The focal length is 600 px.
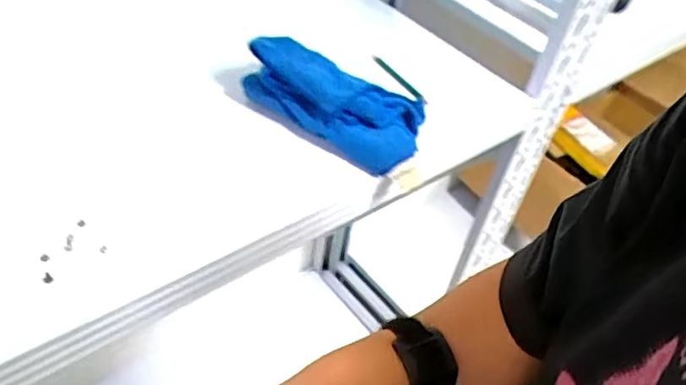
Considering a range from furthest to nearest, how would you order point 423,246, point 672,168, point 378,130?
1. point 423,246
2. point 378,130
3. point 672,168

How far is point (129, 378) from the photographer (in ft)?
4.222

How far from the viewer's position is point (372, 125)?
669mm

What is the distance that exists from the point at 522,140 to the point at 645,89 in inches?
53.57

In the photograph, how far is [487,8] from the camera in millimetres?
1026

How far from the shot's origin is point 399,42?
1024 mm

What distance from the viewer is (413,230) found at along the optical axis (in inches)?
70.78

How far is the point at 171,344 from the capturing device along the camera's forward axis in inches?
51.56

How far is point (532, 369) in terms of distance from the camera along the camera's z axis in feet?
1.324

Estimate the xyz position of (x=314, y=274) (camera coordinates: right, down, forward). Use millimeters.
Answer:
(-72, 208, 1513)

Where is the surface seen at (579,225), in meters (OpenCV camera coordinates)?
(0.138, 0.019, 0.349)

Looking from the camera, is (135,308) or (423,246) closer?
(135,308)

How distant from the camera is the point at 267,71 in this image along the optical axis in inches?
27.07

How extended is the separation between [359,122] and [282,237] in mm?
161

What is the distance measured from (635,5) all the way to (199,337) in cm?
113.8

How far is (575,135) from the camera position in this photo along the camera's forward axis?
62.46 inches

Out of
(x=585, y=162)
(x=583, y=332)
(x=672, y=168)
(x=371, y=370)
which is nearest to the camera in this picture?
(x=672, y=168)

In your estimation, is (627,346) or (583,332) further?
(583,332)

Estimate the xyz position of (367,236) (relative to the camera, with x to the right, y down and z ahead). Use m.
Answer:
(0.068, 0.126, 1.701)

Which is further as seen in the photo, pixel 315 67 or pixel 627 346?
pixel 315 67

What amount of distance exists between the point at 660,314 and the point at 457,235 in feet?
5.312

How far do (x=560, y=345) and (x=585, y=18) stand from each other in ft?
1.787

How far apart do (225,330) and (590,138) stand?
3.515 ft
